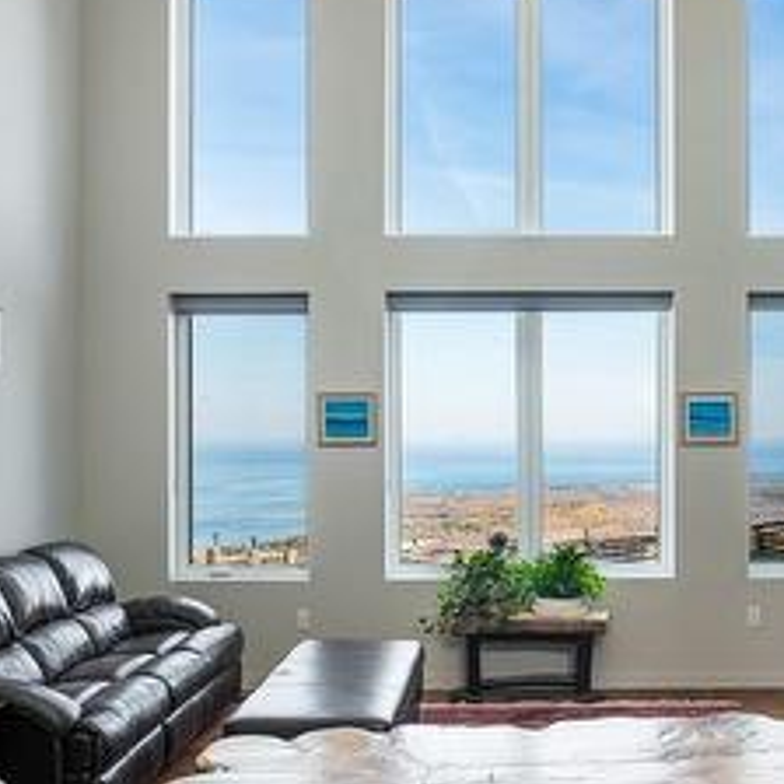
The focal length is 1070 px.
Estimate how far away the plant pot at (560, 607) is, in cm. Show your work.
Opposite edges: (532, 608), (588, 609)
Physical size ≈ 31.4 cm
Size in the image = √((588 - 532)² + (609 - 608)²) = 56 px
Distance = focal length · physical size / size in the image = 1070 · 31.4 / 56 = 600.0 cm
